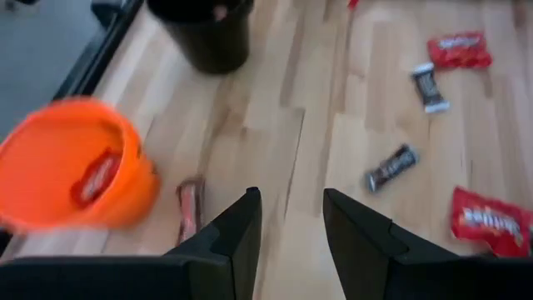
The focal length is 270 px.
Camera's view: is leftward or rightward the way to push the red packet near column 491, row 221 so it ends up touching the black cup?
leftward
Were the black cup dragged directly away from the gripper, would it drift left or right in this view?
left
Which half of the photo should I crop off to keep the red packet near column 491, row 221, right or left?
left
